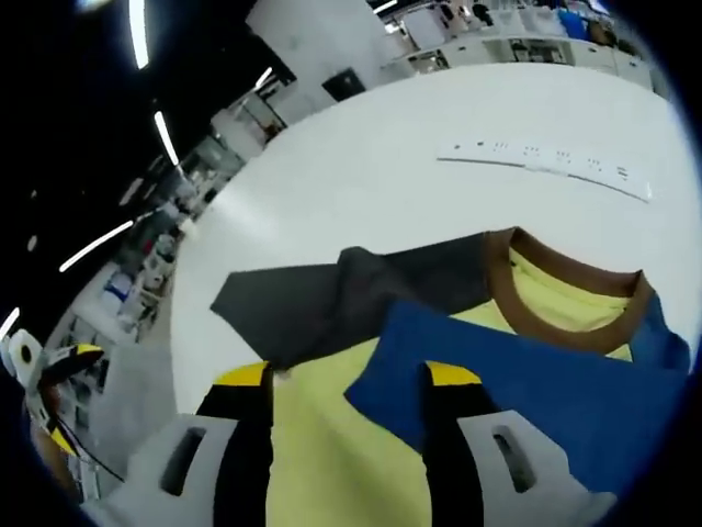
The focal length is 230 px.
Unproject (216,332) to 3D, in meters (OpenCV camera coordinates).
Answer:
(-0.216, 0.113, 0.334)

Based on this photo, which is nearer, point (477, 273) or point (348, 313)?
point (477, 273)

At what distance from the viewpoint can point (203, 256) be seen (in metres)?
0.674

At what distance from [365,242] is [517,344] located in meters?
0.184

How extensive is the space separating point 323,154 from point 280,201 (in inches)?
6.74

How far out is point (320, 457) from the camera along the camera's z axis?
0.440 ft

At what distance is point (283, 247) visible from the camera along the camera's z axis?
357 millimetres

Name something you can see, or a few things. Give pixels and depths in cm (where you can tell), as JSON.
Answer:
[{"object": "blue sleeve", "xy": [516, 384], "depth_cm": 9.6}, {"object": "white power strip", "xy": [543, 167]}, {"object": "brown collar", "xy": [554, 306]}]

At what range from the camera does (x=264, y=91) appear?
4202 millimetres

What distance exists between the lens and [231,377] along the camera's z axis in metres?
0.090

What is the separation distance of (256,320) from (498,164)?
0.358 m

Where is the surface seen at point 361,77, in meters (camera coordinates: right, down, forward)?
(0.167, -2.071, 1.968)

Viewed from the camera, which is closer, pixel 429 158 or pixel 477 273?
pixel 477 273

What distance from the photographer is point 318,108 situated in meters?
2.713

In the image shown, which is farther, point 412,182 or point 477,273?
point 412,182

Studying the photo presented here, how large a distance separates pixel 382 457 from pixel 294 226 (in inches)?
13.54

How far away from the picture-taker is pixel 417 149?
0.313m

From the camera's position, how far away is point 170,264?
4.484m
